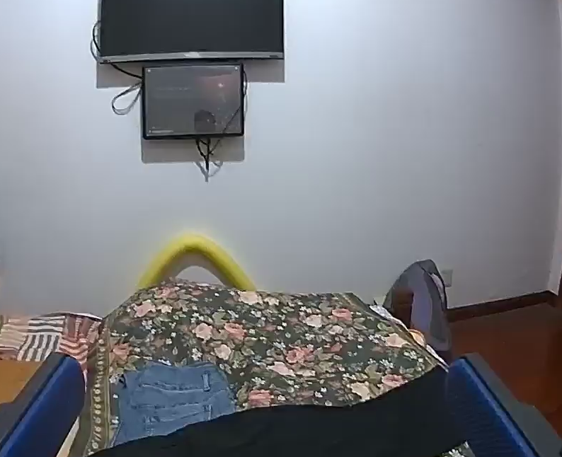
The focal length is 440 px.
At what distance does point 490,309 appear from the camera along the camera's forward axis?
2246mm

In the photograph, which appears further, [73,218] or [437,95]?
[437,95]

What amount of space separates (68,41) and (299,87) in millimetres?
977

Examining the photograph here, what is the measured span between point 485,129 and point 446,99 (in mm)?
287

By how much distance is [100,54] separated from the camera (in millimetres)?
1478

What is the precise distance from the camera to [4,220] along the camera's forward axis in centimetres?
156.7

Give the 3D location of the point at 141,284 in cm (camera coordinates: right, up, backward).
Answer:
(-58.7, -23.5, -176.5)

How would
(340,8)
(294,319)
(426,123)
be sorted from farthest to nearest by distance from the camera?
(426,123)
(340,8)
(294,319)

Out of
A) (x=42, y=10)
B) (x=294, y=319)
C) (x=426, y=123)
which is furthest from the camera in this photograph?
(x=426, y=123)

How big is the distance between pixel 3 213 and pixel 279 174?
3.924 feet

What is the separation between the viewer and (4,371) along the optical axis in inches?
31.95

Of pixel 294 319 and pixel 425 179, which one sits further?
pixel 425 179

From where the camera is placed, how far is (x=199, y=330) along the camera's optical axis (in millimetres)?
930

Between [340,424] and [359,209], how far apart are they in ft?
4.606

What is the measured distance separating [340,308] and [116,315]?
551 millimetres

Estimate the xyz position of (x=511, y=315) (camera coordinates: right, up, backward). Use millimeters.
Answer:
(1325, -490, -2209)

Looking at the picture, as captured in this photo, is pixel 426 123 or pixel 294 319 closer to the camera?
pixel 294 319

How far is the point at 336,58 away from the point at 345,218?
0.707m

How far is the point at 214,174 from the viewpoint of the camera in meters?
1.749

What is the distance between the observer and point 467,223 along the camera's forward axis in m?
2.091

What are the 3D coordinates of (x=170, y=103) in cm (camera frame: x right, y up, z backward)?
(-41.7, 47.9, -157.7)

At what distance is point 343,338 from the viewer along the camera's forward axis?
0.917m

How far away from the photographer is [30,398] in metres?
0.086
